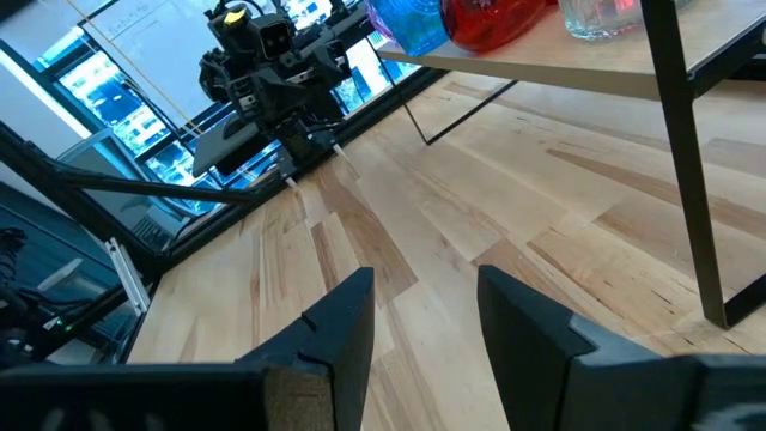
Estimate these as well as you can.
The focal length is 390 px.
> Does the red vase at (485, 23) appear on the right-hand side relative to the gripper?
Yep.
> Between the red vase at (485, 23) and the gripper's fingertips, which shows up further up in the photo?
The red vase at (485, 23).
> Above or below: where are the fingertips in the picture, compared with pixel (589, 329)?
Above.
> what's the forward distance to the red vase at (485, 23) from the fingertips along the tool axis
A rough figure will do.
Approx. 17 centimeters.
